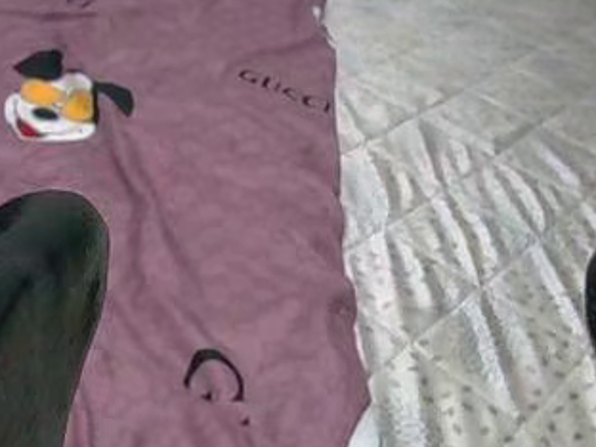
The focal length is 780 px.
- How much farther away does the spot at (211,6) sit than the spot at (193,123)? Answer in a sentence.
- The camera's distance to the spot at (211,6) is greater than its distance to the spot at (193,123) by 171 millimeters.
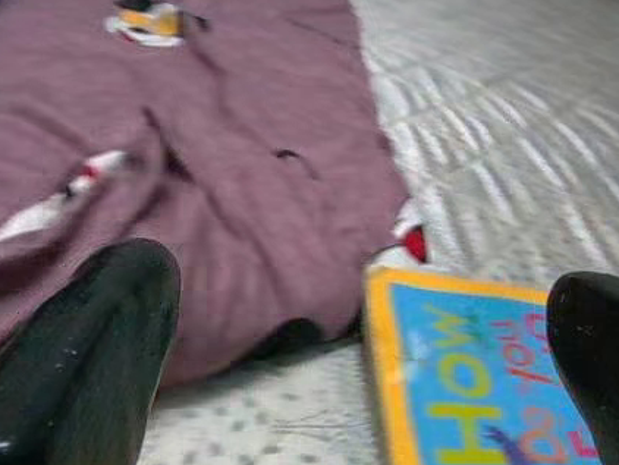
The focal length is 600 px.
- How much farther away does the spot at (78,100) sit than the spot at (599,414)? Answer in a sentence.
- The camera's distance to the spot at (78,100) is greater than its distance to the spot at (599,414) by 412 millimeters.
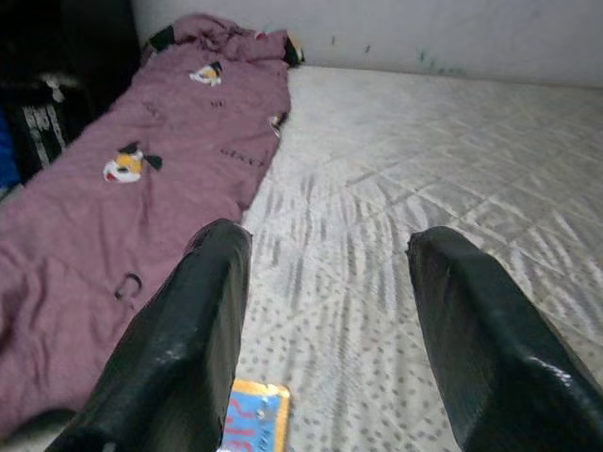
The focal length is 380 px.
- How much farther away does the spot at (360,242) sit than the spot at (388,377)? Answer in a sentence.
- The camera's distance to the spot at (360,242) is greater than its distance to the spot at (388,377) by 179 millimeters.
